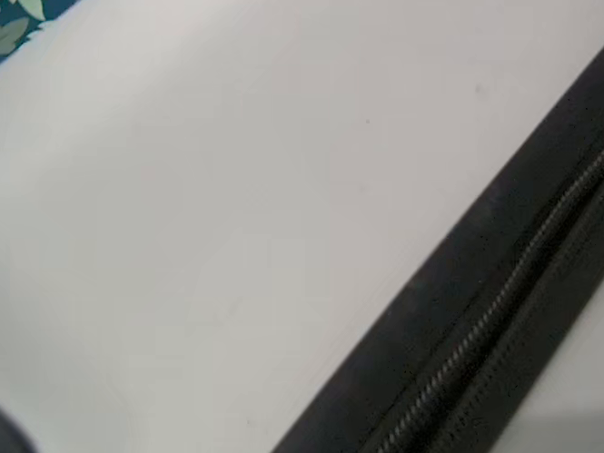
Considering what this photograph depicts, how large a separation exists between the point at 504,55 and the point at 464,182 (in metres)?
0.026

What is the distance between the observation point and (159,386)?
0.100 m

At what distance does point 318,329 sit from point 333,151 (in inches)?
1.15

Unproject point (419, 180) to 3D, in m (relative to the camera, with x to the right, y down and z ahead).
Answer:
(0.023, -0.008, 0.111)

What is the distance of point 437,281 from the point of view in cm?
11.0

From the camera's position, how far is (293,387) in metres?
0.103

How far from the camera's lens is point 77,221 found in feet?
0.326

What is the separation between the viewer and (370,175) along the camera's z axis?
0.109 metres

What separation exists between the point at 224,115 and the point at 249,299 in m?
0.029

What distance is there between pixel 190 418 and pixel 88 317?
0.022 metres

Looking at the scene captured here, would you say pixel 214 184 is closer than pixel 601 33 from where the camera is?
Yes

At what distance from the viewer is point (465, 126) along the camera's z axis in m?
0.115

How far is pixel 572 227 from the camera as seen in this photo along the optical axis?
0.118 metres

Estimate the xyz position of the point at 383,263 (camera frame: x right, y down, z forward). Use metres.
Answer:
(0.016, 0.006, 0.108)

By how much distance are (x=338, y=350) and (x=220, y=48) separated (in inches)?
2.07

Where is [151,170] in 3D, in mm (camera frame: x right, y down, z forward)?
(-23, -9, 102)

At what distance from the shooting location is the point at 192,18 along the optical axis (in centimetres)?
10.7

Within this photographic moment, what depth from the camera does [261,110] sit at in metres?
0.106

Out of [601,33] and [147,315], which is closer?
[147,315]
